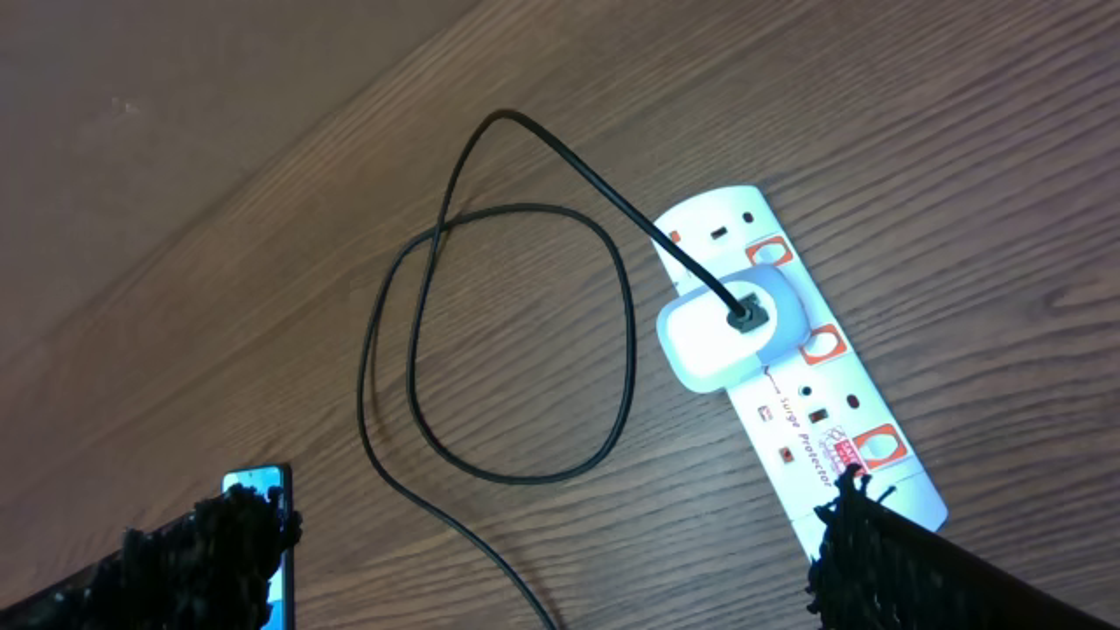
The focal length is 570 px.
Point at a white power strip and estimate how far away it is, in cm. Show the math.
Position in the image: (823, 427)
Opposite edges: (733, 403), (851, 345)
Apparent size = √((851 − 733)² + (403 − 345)²) = 131 px
True size ≈ 6.5 cm
Distance = focal length × true size ÷ apparent size = 570 × 6.5 ÷ 131 = 28.3 cm
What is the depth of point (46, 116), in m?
0.437
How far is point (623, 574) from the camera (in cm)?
33.2
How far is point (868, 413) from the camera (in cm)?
27.1
